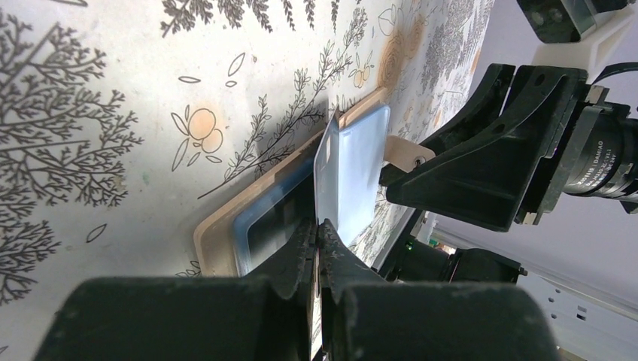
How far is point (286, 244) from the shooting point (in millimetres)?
107

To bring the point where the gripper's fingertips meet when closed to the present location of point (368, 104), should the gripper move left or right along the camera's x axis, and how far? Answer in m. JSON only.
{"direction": "right", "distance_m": 0.031}

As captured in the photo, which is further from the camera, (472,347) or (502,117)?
(502,117)

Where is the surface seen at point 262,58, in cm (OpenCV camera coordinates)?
(-2.0, -4.3, 11.0)

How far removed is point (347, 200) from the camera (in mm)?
201

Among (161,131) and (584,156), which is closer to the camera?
(161,131)

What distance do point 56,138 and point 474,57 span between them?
0.541m

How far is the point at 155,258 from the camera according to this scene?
0.331ft

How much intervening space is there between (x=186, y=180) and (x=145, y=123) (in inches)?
0.93

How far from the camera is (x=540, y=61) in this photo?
0.218 metres

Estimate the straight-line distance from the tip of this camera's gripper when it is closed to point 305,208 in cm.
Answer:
1.2

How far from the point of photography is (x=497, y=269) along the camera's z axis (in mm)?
395

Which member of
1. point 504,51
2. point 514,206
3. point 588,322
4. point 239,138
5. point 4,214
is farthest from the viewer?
point 504,51

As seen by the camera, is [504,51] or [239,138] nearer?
[239,138]

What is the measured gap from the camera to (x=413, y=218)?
18.90 inches

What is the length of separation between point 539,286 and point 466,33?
0.312 metres

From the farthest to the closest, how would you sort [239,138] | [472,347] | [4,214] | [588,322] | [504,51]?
[504,51]
[588,322]
[239,138]
[4,214]
[472,347]

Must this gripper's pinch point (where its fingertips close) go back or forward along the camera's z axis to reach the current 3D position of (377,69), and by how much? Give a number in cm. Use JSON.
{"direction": "forward", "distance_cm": 4.7}

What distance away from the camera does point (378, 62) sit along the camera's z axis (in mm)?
194

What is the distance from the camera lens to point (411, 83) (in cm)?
26.6

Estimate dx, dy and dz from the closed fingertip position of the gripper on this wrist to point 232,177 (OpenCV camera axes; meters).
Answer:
(-0.030, -0.021, -0.030)

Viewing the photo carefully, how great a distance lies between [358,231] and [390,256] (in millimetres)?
212

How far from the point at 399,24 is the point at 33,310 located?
216 millimetres

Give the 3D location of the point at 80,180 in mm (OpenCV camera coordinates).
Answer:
(-56, -1, 74)

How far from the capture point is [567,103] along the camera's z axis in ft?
0.585

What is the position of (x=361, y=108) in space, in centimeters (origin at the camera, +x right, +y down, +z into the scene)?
(2.4, -4.4, 18.9)

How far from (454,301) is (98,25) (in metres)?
0.082
